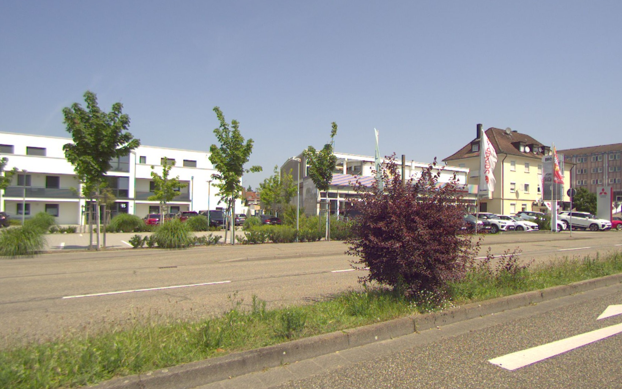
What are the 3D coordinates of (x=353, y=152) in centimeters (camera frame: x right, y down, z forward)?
(421, -401, 3705)

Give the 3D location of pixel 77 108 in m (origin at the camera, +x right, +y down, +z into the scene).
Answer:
(-8.11, -2.86, 13.19)

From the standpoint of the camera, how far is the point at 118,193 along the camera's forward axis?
43317 mm

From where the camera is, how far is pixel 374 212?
510cm

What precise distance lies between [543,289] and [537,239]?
690 inches

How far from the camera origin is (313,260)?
38.7ft

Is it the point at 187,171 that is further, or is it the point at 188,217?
the point at 187,171

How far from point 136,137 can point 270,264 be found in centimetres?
752

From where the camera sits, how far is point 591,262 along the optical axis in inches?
338

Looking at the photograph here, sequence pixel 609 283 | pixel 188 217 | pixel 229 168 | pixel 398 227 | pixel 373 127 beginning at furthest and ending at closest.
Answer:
1. pixel 188 217
2. pixel 373 127
3. pixel 229 168
4. pixel 609 283
5. pixel 398 227

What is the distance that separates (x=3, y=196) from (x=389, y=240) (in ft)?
155

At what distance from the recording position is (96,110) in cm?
1305

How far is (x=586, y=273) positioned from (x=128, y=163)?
45.5 m

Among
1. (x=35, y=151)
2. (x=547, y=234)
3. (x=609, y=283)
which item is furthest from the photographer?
(x=35, y=151)

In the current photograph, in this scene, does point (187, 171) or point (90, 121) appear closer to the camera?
point (90, 121)

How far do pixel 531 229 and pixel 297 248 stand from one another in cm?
2203

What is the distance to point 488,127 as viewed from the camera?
56.0m

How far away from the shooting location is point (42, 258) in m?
11.1

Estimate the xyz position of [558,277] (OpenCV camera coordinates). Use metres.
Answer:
(4.56, 1.47, 6.81)

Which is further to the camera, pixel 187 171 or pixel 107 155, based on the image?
pixel 187 171

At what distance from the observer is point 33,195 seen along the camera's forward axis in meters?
39.1

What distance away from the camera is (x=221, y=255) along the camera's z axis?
12139mm

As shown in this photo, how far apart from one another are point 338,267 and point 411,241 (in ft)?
17.4
